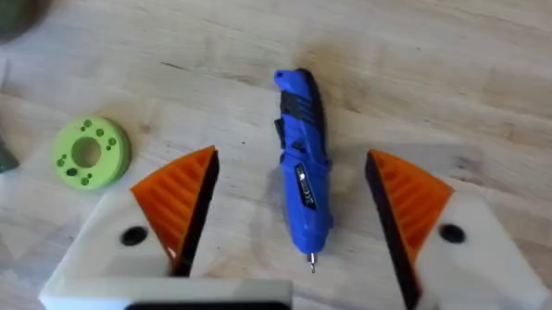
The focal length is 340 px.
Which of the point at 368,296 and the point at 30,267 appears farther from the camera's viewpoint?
the point at 30,267

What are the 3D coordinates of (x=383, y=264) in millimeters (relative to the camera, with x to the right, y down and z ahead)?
(124, 125, 386)

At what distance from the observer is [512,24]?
381 mm

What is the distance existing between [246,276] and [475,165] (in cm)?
29.3

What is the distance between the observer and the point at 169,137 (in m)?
0.42

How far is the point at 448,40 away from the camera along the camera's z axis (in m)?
0.39

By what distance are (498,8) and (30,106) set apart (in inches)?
22.99

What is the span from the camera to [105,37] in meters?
0.43

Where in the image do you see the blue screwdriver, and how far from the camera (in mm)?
(303,167), 359 mm

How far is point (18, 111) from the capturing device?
44.2 cm

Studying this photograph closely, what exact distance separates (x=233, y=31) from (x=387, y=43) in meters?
0.18

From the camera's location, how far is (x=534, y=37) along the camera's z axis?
37.8 cm

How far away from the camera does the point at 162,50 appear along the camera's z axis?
16.74 inches

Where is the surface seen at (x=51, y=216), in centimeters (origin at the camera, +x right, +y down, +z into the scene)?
(-28.0, 7.6, 43.2)

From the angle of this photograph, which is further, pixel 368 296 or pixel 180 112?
pixel 180 112

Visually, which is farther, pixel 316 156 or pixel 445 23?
pixel 445 23

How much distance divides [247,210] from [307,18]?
241mm

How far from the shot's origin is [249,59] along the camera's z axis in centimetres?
41.3
